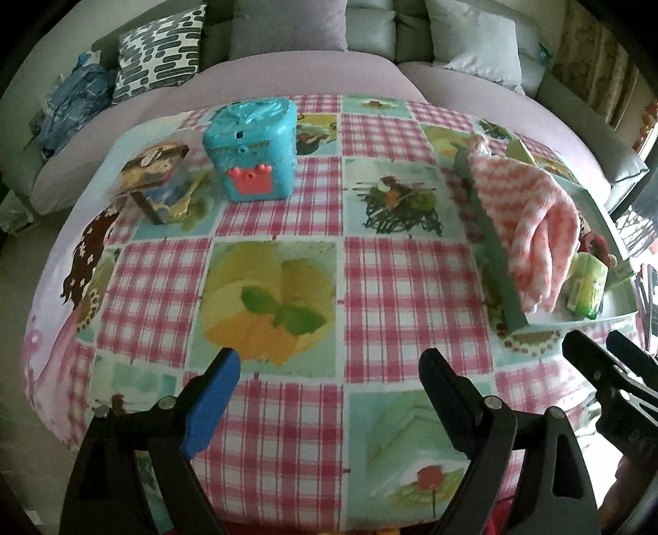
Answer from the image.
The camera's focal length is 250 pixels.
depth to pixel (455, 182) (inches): 10
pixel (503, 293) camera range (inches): 7
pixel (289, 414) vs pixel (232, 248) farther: pixel (232, 248)
